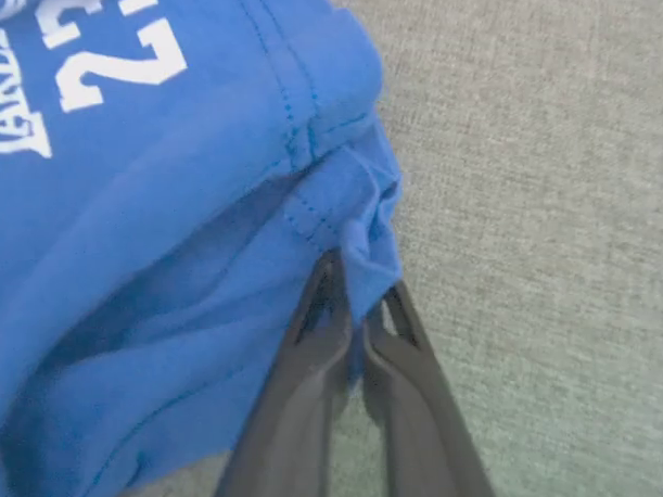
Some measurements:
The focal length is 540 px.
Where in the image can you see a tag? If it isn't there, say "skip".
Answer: skip
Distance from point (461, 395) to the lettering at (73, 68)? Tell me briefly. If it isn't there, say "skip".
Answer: Straight-line distance, the lettering at (73, 68) to point (461, 395): 0.114 meters.
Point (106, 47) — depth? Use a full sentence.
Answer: Point (106, 47) sits 0.126 meters from the camera.
